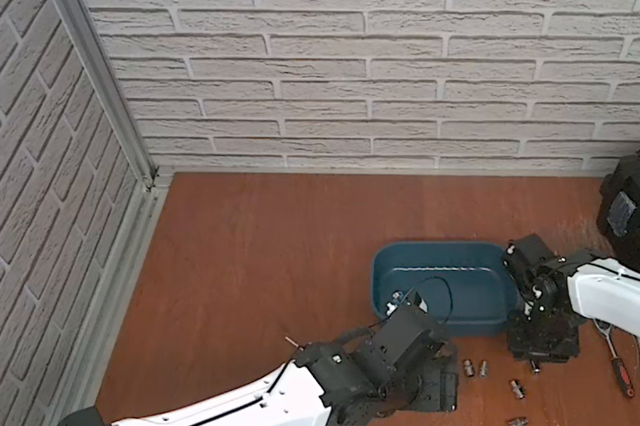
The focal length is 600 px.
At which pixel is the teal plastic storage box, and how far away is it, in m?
(476, 283), 1.078 m
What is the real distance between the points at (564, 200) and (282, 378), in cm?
80.6
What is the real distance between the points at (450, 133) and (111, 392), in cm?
75.6
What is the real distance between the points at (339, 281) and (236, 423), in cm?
58.1
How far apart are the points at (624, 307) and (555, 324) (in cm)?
17.6
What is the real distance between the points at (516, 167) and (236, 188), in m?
0.579
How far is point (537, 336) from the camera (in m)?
0.842
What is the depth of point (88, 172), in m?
1.057
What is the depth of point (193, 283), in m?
1.069
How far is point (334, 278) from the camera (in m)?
1.080
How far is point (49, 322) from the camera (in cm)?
94.1
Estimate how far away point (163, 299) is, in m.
1.049
